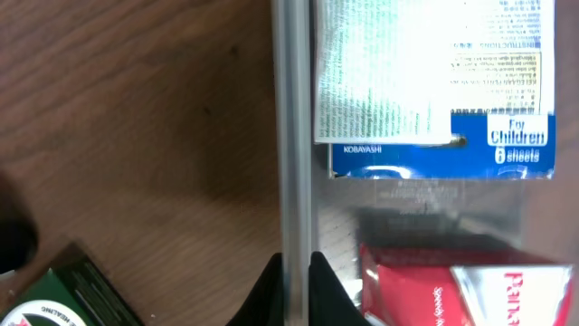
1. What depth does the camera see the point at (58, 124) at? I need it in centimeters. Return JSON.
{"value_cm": 17.7}
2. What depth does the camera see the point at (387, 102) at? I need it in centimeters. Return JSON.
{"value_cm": 12.8}
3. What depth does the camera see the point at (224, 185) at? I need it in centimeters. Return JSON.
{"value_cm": 17.1}
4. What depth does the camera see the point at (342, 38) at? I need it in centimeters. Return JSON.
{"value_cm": 12.8}
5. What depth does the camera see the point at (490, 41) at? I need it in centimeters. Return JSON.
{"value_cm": 12.8}
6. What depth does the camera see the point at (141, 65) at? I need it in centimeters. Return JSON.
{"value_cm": 17.3}
